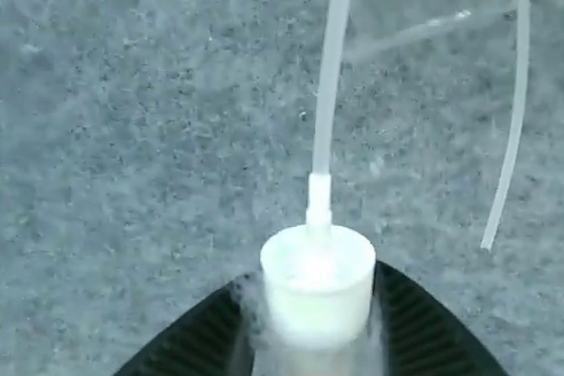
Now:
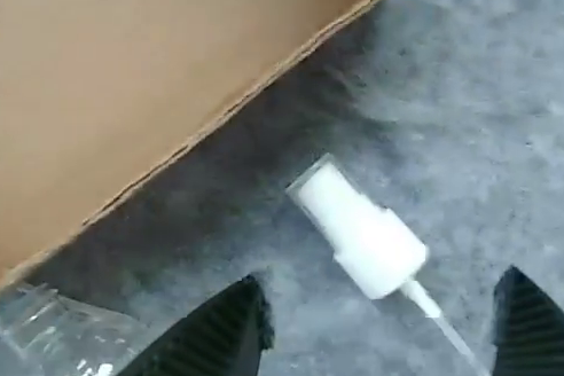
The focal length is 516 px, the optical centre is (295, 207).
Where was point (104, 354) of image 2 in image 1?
out of view
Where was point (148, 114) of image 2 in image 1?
out of view
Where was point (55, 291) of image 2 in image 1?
out of view
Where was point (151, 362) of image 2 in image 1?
on the gripper
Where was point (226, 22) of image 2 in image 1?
out of view
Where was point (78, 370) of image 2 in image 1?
out of view
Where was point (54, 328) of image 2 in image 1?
out of view
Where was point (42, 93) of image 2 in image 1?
out of view
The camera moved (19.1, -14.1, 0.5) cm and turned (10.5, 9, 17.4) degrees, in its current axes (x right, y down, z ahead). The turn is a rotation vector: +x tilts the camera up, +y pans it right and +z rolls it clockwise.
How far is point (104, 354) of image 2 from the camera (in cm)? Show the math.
In image 1: out of view, so can't triangulate
Depth by eye ≈ 16.2 cm
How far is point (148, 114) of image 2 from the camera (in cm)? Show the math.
In image 1: out of view, so can't triangulate
Depth by eye ≈ 15.0 cm
